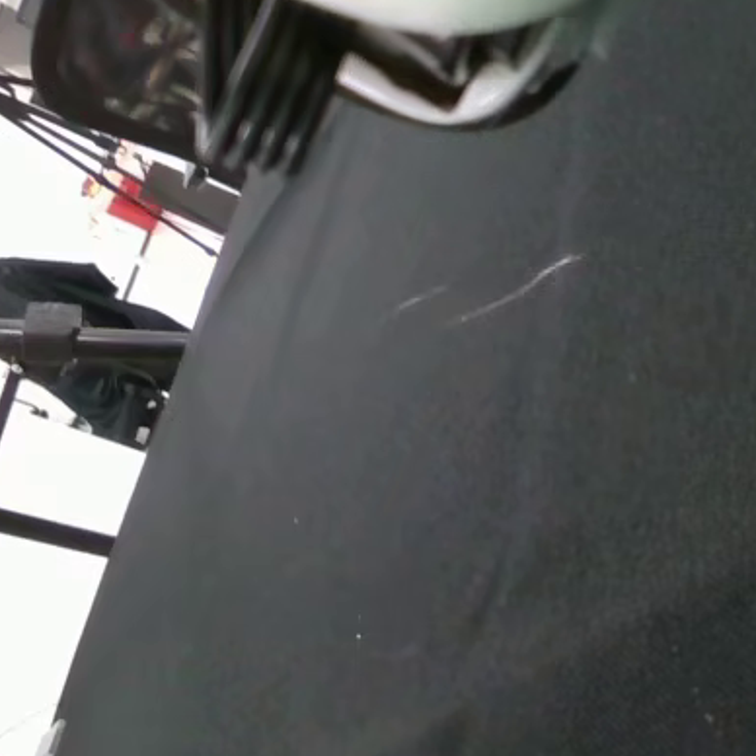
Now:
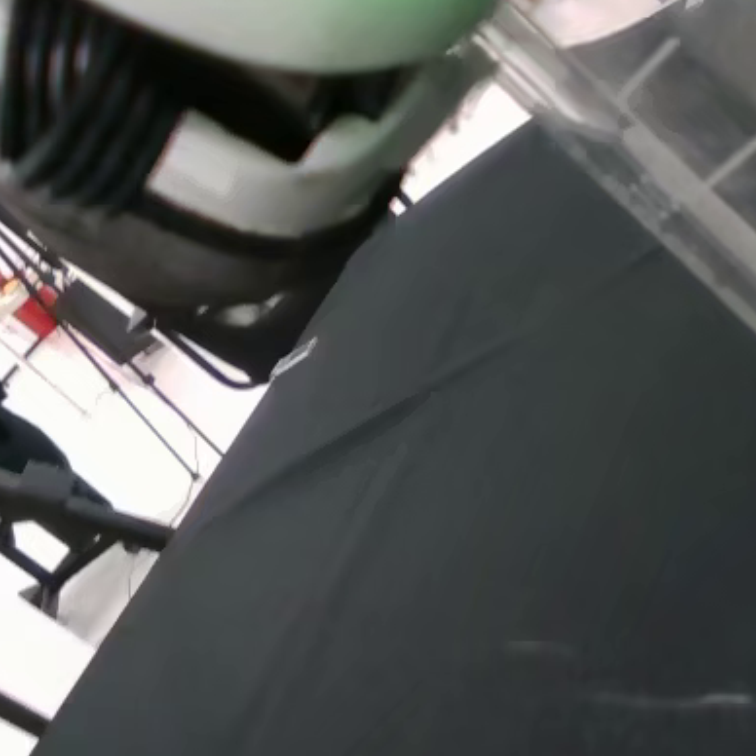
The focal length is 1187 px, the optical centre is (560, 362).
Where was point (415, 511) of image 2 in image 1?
[338, 224]
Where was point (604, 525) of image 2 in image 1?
[468, 154]
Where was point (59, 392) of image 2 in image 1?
[168, 274]
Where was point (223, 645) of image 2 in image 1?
[216, 415]
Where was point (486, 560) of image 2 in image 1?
[384, 239]
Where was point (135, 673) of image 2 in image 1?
[164, 467]
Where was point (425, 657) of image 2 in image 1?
[343, 352]
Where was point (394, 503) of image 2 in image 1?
[324, 225]
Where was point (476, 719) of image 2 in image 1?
[375, 388]
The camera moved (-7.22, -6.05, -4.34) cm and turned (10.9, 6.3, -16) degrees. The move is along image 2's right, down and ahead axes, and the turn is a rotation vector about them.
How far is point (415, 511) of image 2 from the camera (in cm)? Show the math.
In image 1: (338, 224)
Lens distortion: small
With the camera's turn undone = (338, 224) rotated by (-10.9, -6.3, 16) degrees = (220, 372)
Disparity in x = 220 - 415 = -195 px
Pixels from centre = 220 - 560 = -340 px
Depth = (focal length * move right - pixels from centre * move ahead) / disparity = (1187 * (-7.22) - (-340) * (-4.34)) / (-195) = (-8570.14 - 1475.6) / (-195) = -10045.74 / (-195) = 51.5 cm
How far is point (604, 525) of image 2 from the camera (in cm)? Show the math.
In image 1: (468, 154)
Lens distortion: small
With the camera's turn undone = (468, 154) rotated by (-10.9, -6.3, 16) degrees = (369, 343)
Disparity in x = 369 - 604 = -235 px
Pixels from centre = 369 - 560 = -191 px
Depth = (focal length * move right - pixels from centre * move ahead) / disparity = (1187 * (-7.22) - (-191) * (-4.34)) / (-235) = (-8570.14 - 828.94) / (-235) = -9399.08 / (-235) = 40.0 cm
